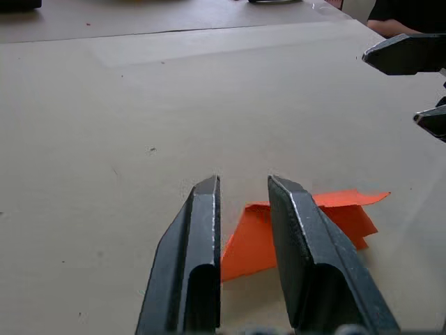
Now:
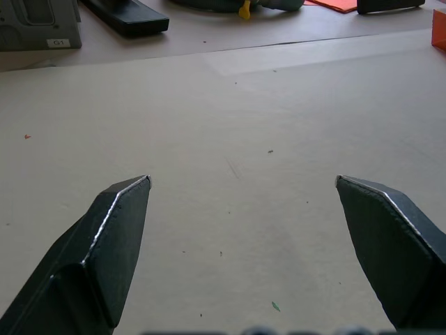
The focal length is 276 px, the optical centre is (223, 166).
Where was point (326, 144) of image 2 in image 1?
[206, 140]
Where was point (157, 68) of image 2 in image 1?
[30, 55]
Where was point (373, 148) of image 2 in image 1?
[247, 141]
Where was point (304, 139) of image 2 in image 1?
[187, 136]
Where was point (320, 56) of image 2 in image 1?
[209, 46]
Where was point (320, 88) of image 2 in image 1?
[206, 82]
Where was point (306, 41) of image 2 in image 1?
[197, 29]
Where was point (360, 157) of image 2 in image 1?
[235, 151]
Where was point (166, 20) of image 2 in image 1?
out of view
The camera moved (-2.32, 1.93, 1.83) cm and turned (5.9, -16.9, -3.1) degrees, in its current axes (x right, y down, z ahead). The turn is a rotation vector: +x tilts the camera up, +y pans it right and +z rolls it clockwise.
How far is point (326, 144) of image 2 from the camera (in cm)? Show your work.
Match in image 1: (206, 140)
Lens distortion: small
Without the rotation = (206, 140) rotated by (-5.9, 16.9, 3.1) degrees = (289, 170)
Disparity in x = 289 - 326 = -37 px
Pixels from centre = 289 - 223 = 66 px
Depth = (focal length · move right - pixels from centre · move ahead) / disparity = (276 · (-2.32) - 66 · 1.83) / (-37) = (-640.32 - 120.78) / (-37) = -761.1 / (-37) = 20.6 cm
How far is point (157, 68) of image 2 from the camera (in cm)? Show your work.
Match in image 1: (30, 55)
Lens distortion: small
Without the rotation = (30, 55) rotated by (-5.9, 16.9, 3.1) degrees = (141, 93)
Disparity in y = 93 - 68 = 25 px
Pixels from centre = 93 - 166 = -73 px
Depth = (focal length · move down - pixels from centre · move ahead) / disparity = (276 · 1.93 - (-73) · 1.83) / 25 = (532.68 - (-133.59)) / 25 = 666.27 / 25 = 26.7 cm
